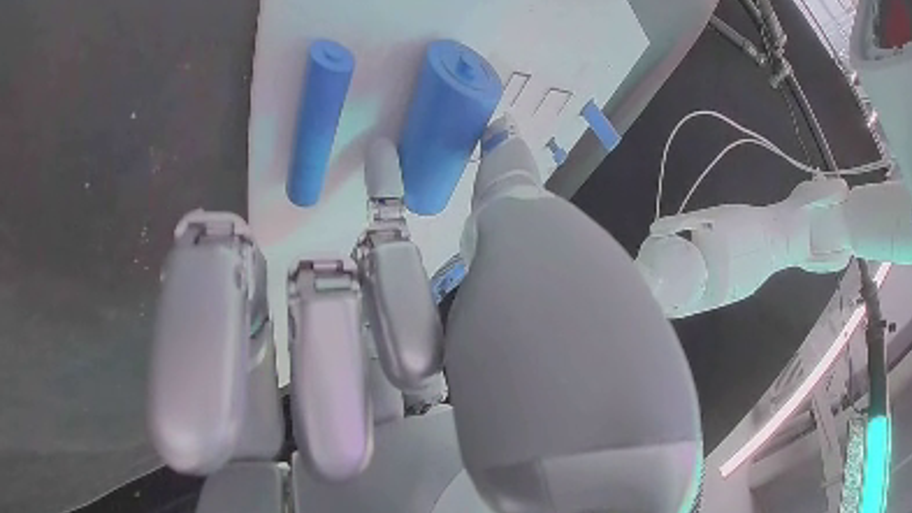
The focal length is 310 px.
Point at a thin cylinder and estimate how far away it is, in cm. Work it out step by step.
Position in the image: (319, 119)
Edges: (304, 208), (334, 43)
Apparent size = √((334 − 304)² + (208 − 43)²) = 168 px
Physical size ≈ 5.1 cm
Depth = focal length × physical size / apparent size = 310 × 5.1 / 168 = 9.4 cm
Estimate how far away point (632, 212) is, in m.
0.73
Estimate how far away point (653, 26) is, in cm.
28.0
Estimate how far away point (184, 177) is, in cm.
8.5
